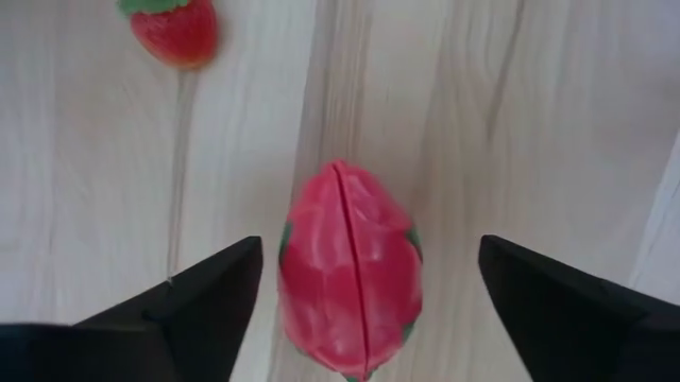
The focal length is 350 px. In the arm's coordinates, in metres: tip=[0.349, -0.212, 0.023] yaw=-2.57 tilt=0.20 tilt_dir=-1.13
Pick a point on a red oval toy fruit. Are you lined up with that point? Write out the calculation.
Red oval toy fruit: at (351, 270)
Where the gripper would land: (374, 254)
Offset right in the image ≈ -0.009 m
Offset up in the image ≈ 0.003 m
Image right, in the arm's axes = (cos(yaw), sin(yaw)) = (cos(-2.57), sin(-2.57)) = (-0.841, -0.541)
Image up, in the arm's axes = (-sin(yaw), cos(yaw)) = (0.541, -0.841)
Move = offset right * image right + offset up * image up = -0.009 * (-0.841, -0.541) + 0.003 * (0.541, -0.841) = (0.009, 0.002) m
New position = tip + move = (0.349, -0.212) + (0.009, 0.002) = (0.358, -0.210) m
Length of the move = sqrt(0.009^2 + 0.002^2) = 0.009 m
Lined up (within 0.02 m)? 0.009 < 0.02, so yes
